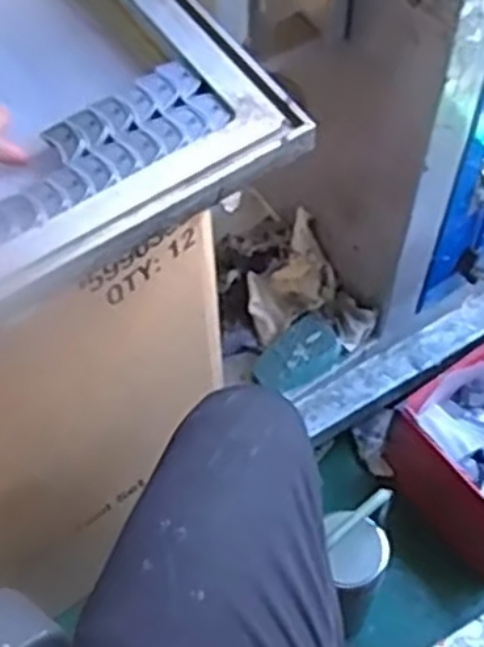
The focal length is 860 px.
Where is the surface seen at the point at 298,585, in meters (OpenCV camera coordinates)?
(0.040, 0.184, 0.582)

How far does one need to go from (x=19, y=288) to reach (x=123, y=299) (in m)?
0.13

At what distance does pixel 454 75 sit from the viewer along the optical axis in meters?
0.82

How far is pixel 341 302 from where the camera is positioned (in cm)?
118.6

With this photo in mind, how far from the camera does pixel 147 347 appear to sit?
2.470ft

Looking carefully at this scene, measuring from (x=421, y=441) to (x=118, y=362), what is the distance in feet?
1.79

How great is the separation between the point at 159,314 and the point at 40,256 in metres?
0.17

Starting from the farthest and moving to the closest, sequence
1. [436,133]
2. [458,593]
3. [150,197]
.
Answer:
[458,593] > [436,133] > [150,197]

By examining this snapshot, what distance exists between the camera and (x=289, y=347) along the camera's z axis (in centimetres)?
115.1

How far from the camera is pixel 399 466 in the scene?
1.18m

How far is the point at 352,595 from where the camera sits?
3.093ft

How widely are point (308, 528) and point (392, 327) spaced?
57.7 cm

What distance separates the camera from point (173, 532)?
0.59 metres

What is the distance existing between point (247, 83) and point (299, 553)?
33.6cm

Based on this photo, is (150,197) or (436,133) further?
(436,133)

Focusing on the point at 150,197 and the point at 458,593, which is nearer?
the point at 150,197

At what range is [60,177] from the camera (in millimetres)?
616

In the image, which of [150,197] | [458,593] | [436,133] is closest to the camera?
[150,197]

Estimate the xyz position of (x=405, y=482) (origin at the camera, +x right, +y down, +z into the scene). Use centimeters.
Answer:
(22.6, 22.1, 117.3)

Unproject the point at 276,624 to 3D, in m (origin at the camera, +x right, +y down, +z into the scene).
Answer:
(0.023, 0.200, 0.549)

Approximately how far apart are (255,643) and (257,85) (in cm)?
38.9

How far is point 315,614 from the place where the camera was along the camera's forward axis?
1.890 ft
